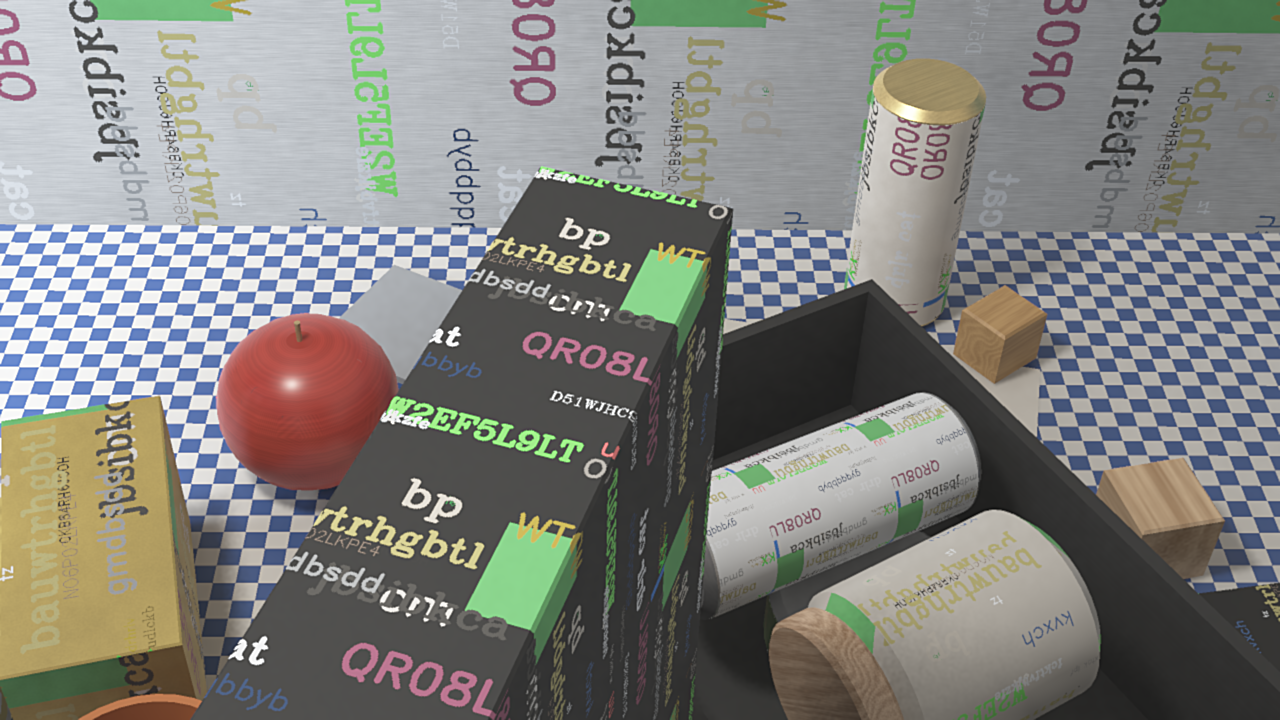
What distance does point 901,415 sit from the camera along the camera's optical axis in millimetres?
671

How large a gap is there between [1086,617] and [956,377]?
15.2cm

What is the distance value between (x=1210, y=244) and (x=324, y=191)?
1.937ft

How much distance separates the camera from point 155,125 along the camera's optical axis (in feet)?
3.646

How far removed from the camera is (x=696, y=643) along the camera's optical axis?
53.3cm

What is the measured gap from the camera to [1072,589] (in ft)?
1.925

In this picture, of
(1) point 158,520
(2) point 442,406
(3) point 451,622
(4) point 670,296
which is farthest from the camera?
(1) point 158,520

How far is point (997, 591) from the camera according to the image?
58.1 centimetres

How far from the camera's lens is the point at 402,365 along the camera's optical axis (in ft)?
2.660

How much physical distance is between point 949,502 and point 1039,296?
0.778 ft

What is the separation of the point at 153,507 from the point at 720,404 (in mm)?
252

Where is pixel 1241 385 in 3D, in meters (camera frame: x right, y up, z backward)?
(0.301, -0.013, -0.823)

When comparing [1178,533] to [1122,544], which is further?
[1178,533]

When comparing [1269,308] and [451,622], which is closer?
[451,622]

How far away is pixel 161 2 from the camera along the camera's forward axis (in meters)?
1.048

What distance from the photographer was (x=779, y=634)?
596 millimetres

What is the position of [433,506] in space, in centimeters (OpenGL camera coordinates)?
(-4.2, -3.0, -33.8)
